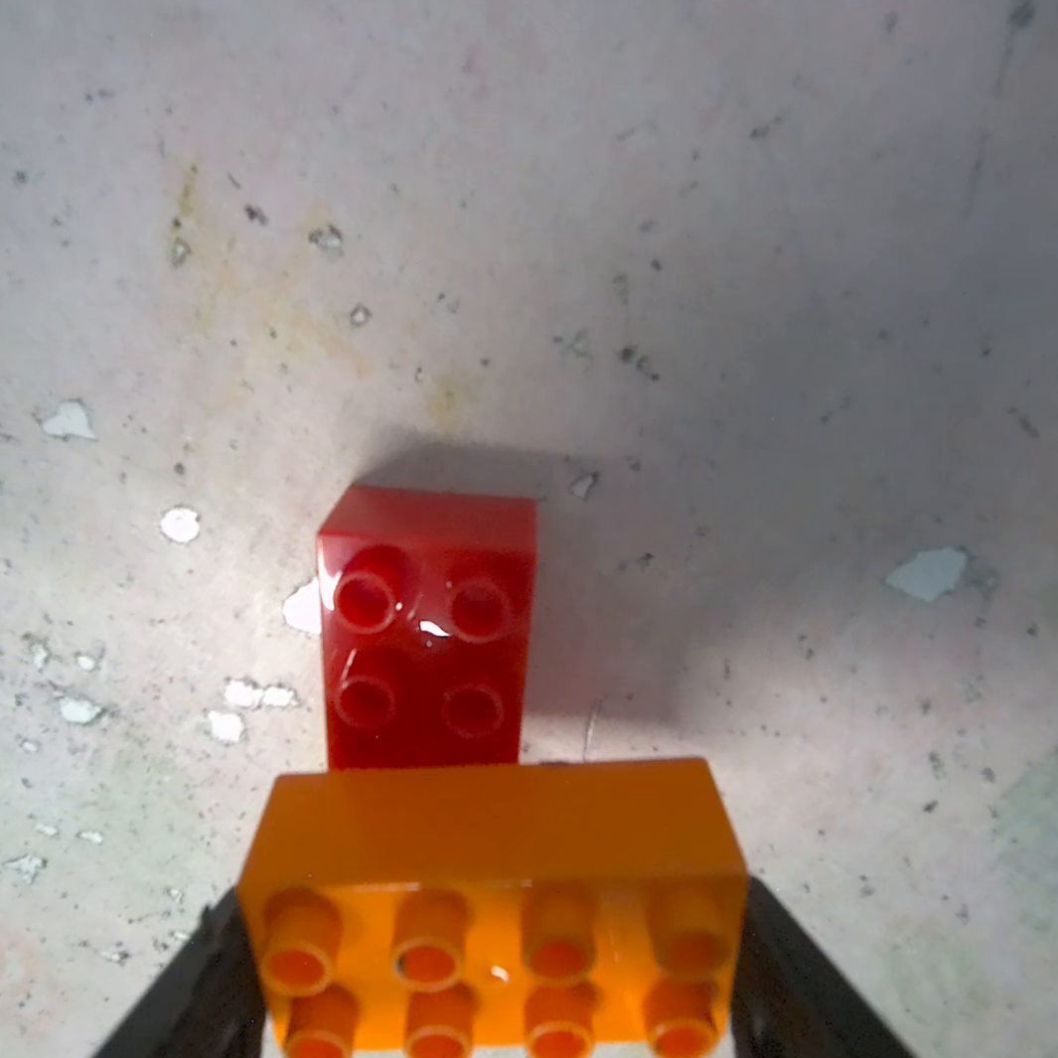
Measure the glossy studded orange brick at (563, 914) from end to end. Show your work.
Real size: about 6.0 cm
Edge pixels: (247, 925), (743, 909)
Apparent size = sqrt((743 - 247)^2 + (925 - 909)^2) = 496 px
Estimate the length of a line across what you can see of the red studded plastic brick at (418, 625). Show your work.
Real size: about 3.0 cm
Edge pixels: (323, 628), (529, 622)
Apparent size = sqrt((529 - 323)^2 + (628 - 622)^2) = 206 px
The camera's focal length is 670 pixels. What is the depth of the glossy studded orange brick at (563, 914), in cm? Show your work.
Depth = focal length * real size / apparent size = 670 * 6.0 / 496 = 8.1 cm
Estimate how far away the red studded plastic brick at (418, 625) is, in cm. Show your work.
Depth = focal length * real size / apparent size = 670 * 3.0 / 206 = 9.8 cm
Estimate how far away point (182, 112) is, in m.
0.097
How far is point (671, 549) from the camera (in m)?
0.115
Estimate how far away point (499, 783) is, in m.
0.091
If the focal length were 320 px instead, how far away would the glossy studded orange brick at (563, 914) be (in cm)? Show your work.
Depth = focal length * real size / apparent size = 320 * 6.0 / 496 = 3.9 cm
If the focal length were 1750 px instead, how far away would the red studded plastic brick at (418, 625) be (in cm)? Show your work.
Depth = focal length * real size / apparent size = 1750 * 3.0 / 206 = 25.5 cm
